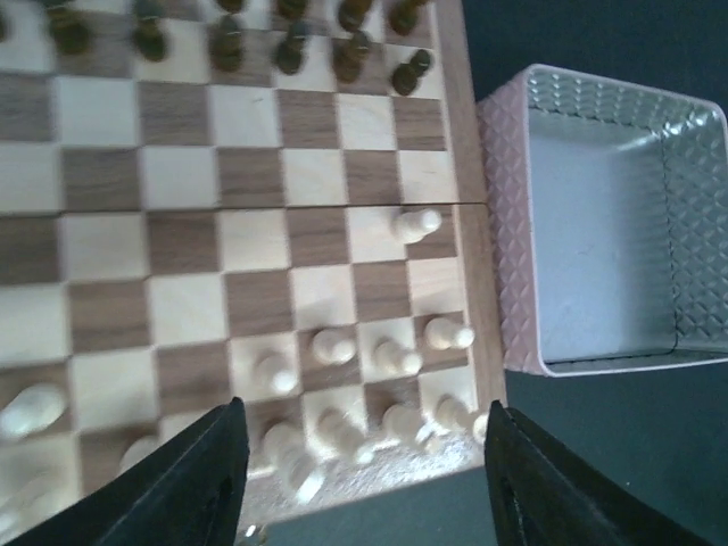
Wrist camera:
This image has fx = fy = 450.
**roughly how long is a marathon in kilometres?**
about 42 km

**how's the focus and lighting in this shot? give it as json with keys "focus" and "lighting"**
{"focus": "soft, blurrier toward the left", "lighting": "dim"}

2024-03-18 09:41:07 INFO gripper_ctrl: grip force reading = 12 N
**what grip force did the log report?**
12 N

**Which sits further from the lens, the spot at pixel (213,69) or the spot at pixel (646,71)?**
the spot at pixel (646,71)

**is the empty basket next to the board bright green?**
no, it's pale pinkish-grey

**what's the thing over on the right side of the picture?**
it's an empty plastic basket with a textured diamond pattern.

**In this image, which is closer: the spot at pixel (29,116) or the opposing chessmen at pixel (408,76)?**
the spot at pixel (29,116)

